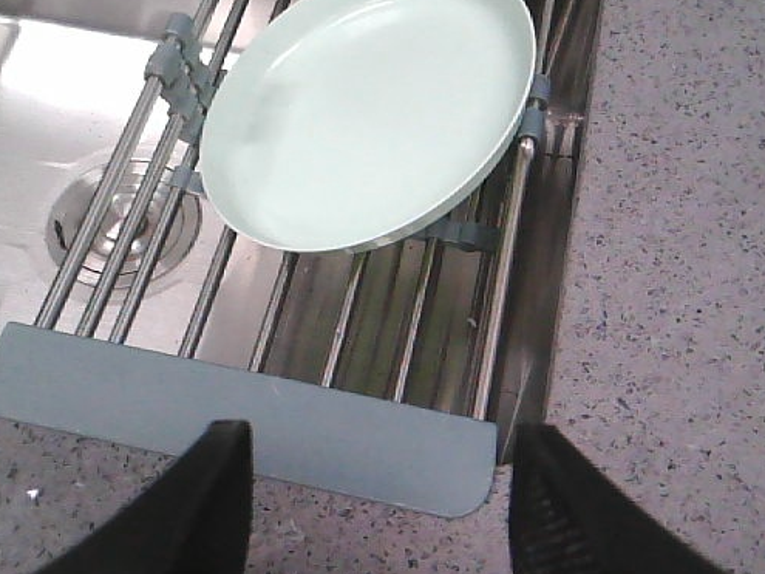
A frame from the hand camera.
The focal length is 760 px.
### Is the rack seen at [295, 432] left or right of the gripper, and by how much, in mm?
Roughly 33 mm to the left.

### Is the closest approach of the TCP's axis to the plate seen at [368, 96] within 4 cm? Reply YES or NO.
YES

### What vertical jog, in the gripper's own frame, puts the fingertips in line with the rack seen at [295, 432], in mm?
It's 77 mm down.

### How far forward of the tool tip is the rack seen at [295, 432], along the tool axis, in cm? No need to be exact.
14 cm in the pointing direction.

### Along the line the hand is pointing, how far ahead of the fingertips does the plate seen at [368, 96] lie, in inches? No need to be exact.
Estimated 13 in.

